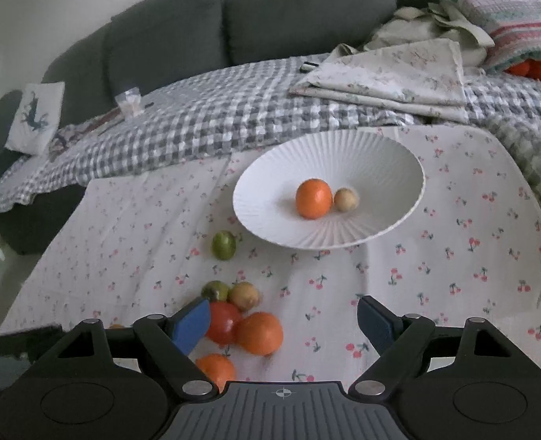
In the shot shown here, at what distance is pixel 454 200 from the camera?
11.13 inches

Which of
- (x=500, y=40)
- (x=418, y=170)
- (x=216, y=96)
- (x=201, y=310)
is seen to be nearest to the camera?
(x=201, y=310)

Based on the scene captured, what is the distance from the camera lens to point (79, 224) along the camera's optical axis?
0.502 metres

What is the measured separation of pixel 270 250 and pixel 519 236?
10.48 inches

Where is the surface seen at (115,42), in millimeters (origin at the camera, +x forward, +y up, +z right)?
(982, 775, -682)

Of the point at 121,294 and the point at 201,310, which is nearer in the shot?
the point at 201,310

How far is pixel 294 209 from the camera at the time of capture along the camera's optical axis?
0.342 metres

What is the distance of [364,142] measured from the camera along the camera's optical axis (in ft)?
1.198

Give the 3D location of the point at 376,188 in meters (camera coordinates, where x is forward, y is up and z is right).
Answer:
(0.323, 0.037, 0.122)

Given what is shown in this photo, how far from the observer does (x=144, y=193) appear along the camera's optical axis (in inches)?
19.91

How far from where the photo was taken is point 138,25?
3.058 ft

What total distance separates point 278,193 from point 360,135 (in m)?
0.137

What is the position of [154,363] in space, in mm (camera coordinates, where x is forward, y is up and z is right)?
(65, -37, -30)

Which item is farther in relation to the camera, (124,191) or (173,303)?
(124,191)

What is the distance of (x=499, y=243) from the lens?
22.2cm

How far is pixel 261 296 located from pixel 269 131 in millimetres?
298

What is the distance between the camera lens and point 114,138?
2.012 feet

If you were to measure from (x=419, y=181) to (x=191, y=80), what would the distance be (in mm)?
859

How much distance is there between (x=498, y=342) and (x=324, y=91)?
0.481 meters

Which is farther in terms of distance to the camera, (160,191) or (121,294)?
(160,191)

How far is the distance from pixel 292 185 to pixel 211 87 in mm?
500

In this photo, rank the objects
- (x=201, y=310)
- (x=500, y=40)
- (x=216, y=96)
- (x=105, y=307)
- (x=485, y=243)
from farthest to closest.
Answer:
(x=216, y=96) > (x=500, y=40) > (x=105, y=307) > (x=485, y=243) > (x=201, y=310)

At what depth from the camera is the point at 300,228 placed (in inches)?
11.97
